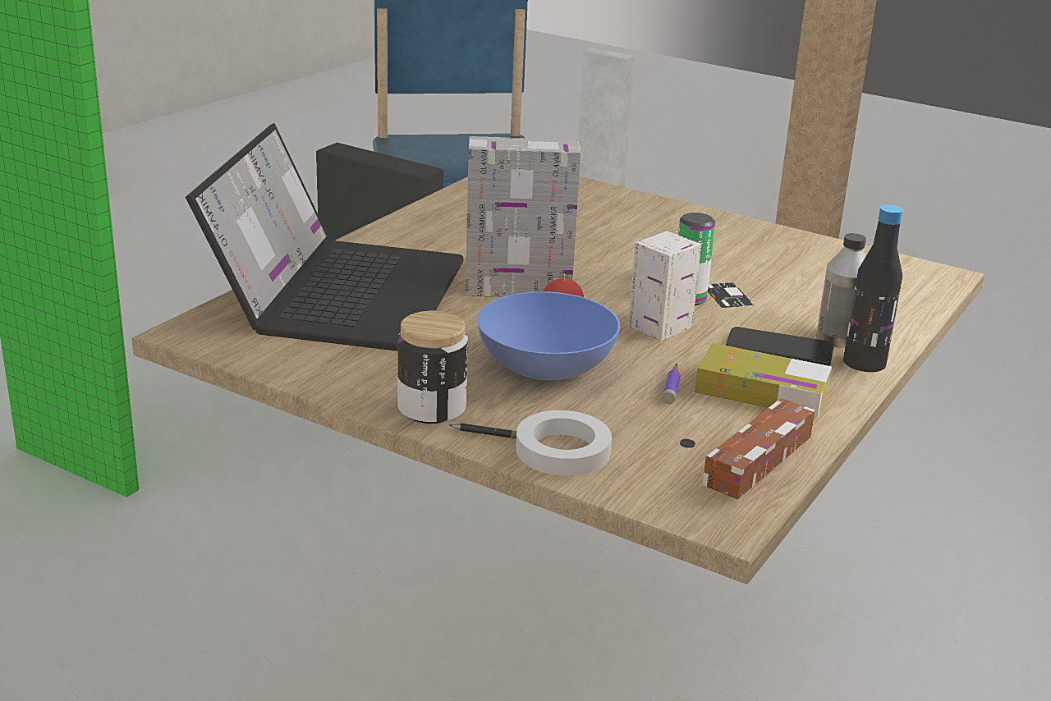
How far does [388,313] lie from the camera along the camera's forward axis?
6.401 feet

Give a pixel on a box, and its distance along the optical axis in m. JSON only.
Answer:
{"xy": [758, 448], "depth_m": 1.595}

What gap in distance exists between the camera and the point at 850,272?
6.201 feet

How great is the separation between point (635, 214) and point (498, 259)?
445mm

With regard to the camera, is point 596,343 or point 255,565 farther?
point 255,565

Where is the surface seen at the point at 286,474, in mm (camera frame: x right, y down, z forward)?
(-545, 281, 3067)

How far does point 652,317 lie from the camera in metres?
1.93

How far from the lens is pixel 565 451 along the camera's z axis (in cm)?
160.2

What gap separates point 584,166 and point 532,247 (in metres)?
2.29

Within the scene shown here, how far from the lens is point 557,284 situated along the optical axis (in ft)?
6.44

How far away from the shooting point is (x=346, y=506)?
296.1 cm

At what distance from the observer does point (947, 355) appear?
12.316ft

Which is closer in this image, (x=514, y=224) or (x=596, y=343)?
(x=596, y=343)

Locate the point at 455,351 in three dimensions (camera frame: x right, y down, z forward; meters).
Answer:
(-0.086, 0.002, 1.656)

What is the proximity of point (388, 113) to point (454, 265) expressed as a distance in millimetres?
3563

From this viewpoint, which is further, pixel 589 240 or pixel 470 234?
pixel 589 240

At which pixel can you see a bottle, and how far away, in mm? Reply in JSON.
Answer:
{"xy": [876, 297], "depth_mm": 1824}

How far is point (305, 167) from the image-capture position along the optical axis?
16.153ft

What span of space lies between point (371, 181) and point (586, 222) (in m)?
0.95
